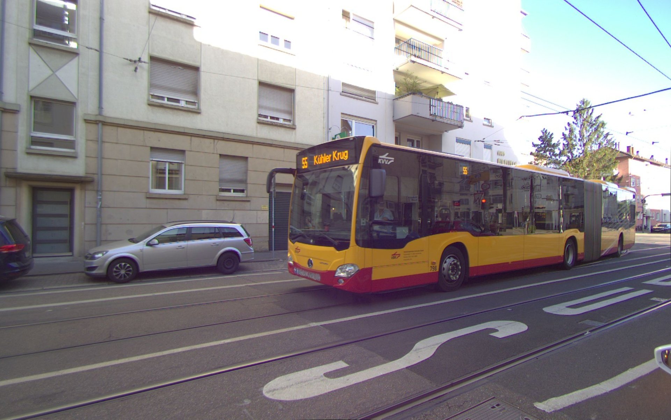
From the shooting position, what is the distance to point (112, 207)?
39.1 feet

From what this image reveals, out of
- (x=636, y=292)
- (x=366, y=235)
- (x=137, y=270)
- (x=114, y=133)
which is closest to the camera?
(x=366, y=235)

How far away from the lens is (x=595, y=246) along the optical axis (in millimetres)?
12266

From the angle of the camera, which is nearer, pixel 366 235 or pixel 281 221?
pixel 366 235

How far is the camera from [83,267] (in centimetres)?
861

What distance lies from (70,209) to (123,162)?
2189mm

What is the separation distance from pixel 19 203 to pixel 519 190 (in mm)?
16872

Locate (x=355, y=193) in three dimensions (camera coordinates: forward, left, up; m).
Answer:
(7.52, -0.39, 0.41)

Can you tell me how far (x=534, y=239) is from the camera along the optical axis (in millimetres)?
9400

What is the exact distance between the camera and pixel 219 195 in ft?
45.5

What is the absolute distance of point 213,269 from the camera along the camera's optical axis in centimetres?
1038

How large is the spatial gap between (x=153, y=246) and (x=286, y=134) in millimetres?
8171

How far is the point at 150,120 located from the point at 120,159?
5.54 ft

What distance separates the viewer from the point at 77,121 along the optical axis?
11.4 metres

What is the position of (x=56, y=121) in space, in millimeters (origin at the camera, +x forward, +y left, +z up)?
(13700, 11217, 3469)

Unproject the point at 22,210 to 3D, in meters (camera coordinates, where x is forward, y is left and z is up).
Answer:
(10.66, 9.77, 0.07)

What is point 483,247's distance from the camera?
7.88m

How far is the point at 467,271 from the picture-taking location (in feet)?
24.7

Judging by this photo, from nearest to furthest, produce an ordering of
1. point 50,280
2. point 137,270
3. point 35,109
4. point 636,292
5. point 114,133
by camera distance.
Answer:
point 636,292 → point 50,280 → point 137,270 → point 114,133 → point 35,109

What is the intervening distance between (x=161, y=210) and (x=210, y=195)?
72.7 inches

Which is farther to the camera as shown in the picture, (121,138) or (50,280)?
(121,138)

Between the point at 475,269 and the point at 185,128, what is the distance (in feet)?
37.0
